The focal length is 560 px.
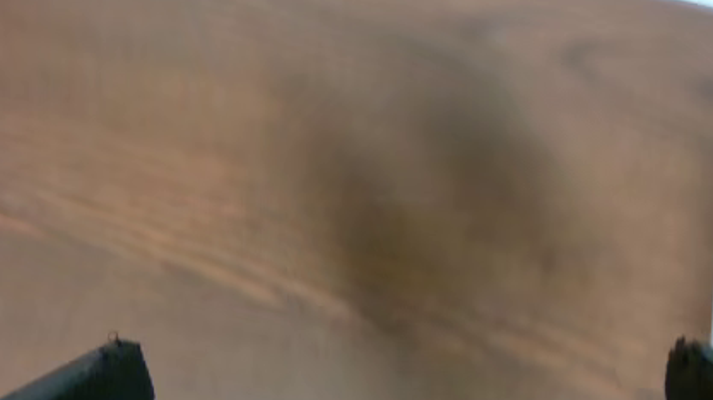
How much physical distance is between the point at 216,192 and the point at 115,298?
3.50 inches

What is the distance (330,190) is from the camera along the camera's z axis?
0.38 meters

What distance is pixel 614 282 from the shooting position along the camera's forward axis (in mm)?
357

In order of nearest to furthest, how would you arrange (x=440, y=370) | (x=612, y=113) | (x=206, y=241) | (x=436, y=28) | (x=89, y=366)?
(x=89, y=366) < (x=440, y=370) < (x=206, y=241) < (x=612, y=113) < (x=436, y=28)

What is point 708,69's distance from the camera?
1.420ft

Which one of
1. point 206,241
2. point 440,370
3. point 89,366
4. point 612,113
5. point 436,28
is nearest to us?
point 89,366

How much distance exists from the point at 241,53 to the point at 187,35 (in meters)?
0.05

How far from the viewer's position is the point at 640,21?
454mm

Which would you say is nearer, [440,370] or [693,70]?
[440,370]

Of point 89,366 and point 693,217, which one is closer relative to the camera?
point 89,366

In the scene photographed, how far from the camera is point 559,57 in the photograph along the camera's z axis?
435 mm

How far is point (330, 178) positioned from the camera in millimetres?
388

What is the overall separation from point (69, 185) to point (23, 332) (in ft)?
0.32

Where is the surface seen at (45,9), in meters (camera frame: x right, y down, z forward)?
(-0.243, -0.150, 0.448)

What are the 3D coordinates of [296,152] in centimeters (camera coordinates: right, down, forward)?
(-4.1, -3.3, 39.6)

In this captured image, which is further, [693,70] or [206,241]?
[693,70]

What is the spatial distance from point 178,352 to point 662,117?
1.258 feet

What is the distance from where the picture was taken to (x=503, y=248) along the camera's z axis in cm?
36.7

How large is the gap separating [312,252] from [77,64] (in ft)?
0.76

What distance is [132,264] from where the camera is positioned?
1.184ft

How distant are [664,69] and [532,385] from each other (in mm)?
283

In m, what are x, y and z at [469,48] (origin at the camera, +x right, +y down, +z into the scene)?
(0.091, -0.122, 0.437)

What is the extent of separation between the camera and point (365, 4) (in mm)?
456
